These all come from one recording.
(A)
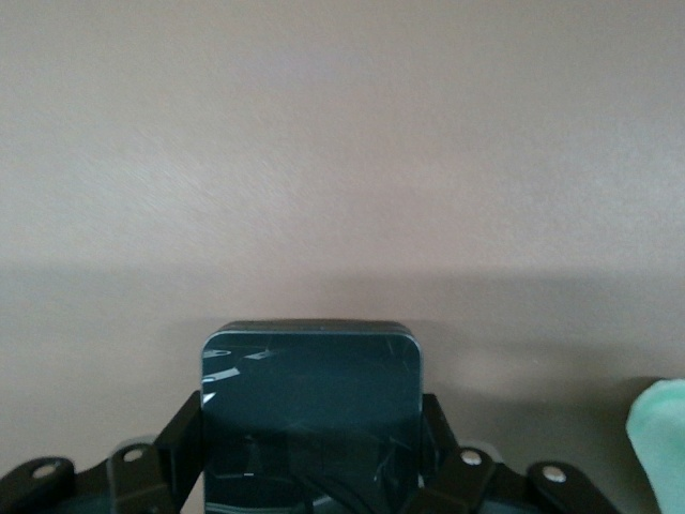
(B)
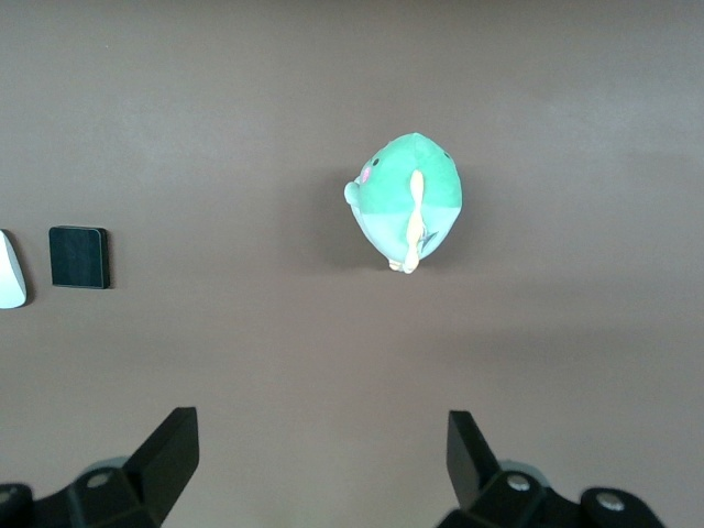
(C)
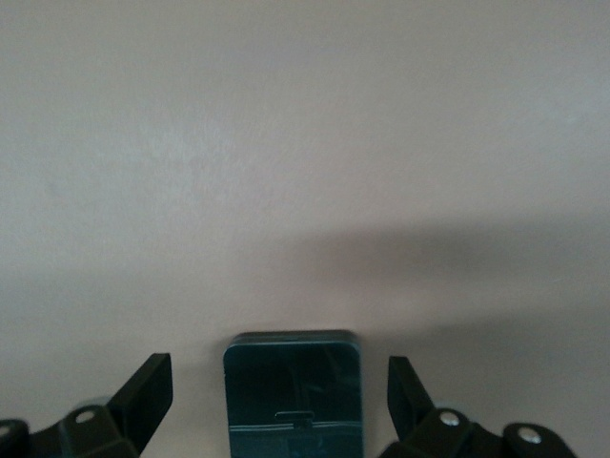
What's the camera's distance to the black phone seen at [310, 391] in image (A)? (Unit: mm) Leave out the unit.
134
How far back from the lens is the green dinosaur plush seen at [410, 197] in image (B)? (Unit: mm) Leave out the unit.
398
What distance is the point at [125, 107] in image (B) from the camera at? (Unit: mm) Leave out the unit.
558
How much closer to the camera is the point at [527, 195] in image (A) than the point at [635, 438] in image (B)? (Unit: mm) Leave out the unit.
460
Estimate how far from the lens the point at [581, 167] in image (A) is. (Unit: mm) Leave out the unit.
165
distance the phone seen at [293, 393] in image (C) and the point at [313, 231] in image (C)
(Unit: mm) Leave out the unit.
85
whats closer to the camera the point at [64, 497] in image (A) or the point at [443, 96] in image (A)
point at [64, 497] in image (A)
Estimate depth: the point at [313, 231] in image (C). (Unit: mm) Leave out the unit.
199
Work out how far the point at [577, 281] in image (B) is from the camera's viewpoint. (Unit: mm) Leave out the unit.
587
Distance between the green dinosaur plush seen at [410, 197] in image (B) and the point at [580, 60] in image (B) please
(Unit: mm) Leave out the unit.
339
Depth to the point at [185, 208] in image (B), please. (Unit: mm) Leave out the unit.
580
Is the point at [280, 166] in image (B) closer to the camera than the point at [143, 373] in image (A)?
No
